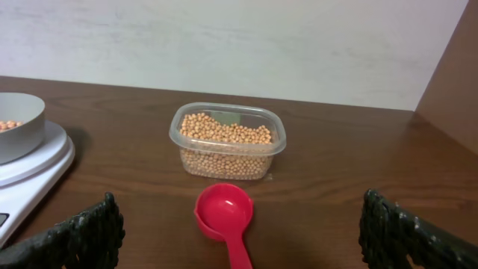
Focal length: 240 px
(1) Moving forward 0.1 metres along where it's aimed, does the hand stay short of the scoop @ (x=225, y=205)? Answer yes or no.
Solution: yes
(2) Distance from the jaw tips to the bowl @ (x=22, y=107) along the approach axis? Report lengths in meters. A rough figure will do.
Solution: roughly 0.24 metres
(3) Looking at the image, how far left or right of the fingertips is the white scale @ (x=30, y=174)? Report lengths in meters. A rough figure will do.
Solution: 0.24 metres left
(4) Let me know the depth of the white scale. Report lengths in meters. A rough figure will do.
Solution: roughly 0.28 metres
(5) Does reaching the bowl @ (x=22, y=107) mean moving the hand left or right?
Solution: left
(6) State whether the scoop @ (x=225, y=205) appears left or right of the gripper.
Solution: left
